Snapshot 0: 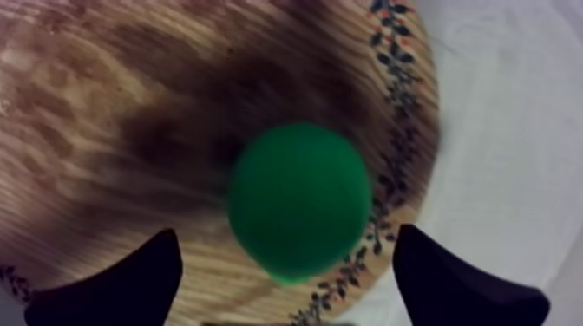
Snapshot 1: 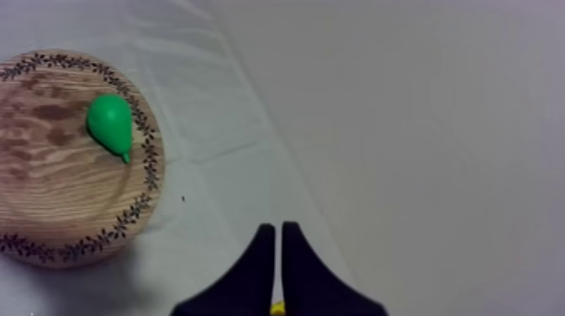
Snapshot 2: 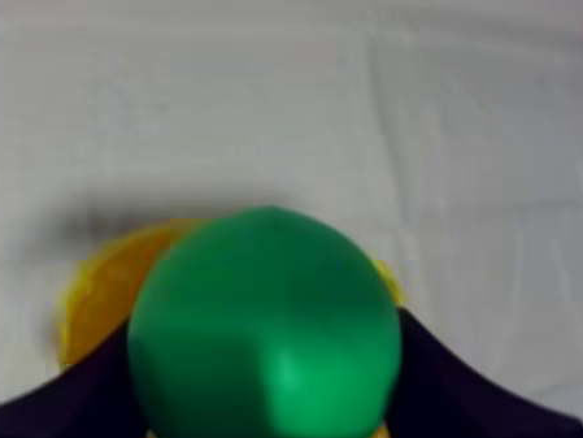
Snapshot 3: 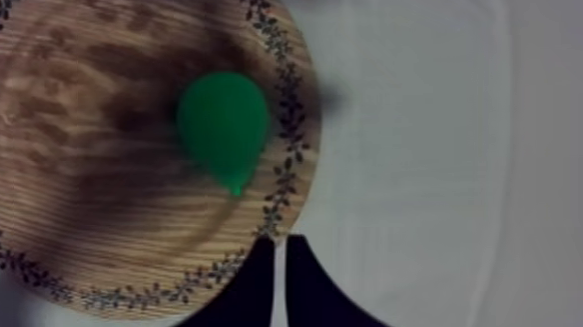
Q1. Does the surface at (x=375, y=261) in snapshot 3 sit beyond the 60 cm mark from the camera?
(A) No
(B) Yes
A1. A

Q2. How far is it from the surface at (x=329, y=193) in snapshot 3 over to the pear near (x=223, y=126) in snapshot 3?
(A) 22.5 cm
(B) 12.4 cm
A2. B

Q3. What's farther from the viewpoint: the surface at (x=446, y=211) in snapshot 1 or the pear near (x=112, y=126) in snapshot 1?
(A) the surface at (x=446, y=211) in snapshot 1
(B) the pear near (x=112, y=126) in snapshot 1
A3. A

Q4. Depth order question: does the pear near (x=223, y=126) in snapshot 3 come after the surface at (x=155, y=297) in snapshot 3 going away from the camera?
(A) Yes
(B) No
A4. B

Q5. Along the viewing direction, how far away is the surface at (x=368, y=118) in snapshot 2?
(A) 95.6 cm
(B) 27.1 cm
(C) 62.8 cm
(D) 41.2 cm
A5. D

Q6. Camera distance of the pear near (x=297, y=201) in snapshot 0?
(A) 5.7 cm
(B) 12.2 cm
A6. B

